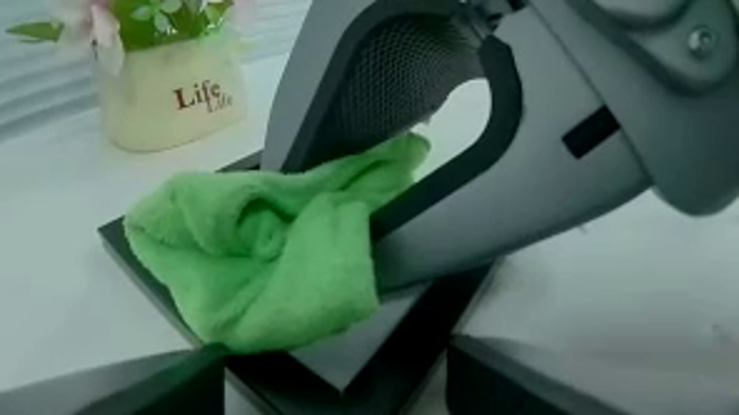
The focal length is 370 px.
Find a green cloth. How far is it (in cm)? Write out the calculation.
Pixel: (265, 258)
Edges: (274, 173), (303, 343)
Size in pixels = √((303 - 274)² + (343 - 173)²) = 172 px
Real size ≈ 5.4 cm
Depth = focal length · real size / size in pixels = 370 · 5.4 / 172 = 11.6 cm
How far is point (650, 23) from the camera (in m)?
0.064
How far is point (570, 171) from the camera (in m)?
0.091
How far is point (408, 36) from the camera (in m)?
0.122
